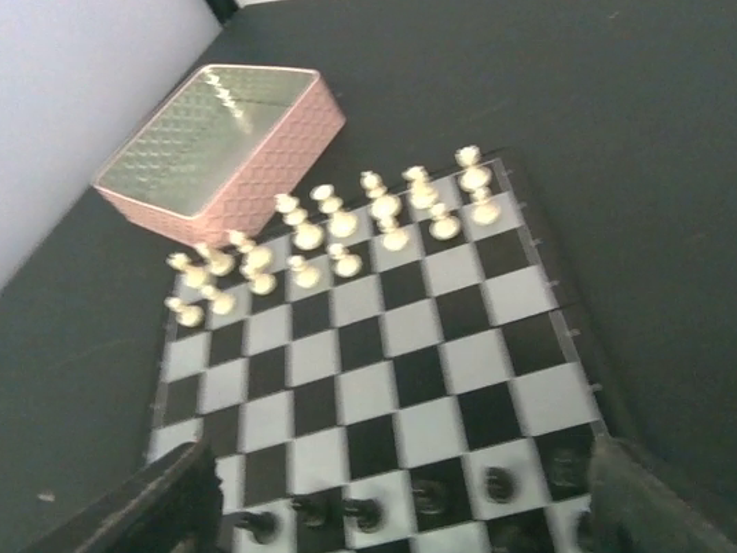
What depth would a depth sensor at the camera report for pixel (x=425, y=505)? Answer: 245 millimeters
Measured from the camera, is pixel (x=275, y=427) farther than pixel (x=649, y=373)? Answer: yes
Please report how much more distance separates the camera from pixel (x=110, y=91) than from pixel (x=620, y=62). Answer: 292 millimeters
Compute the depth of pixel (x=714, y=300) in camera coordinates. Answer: 269 millimeters
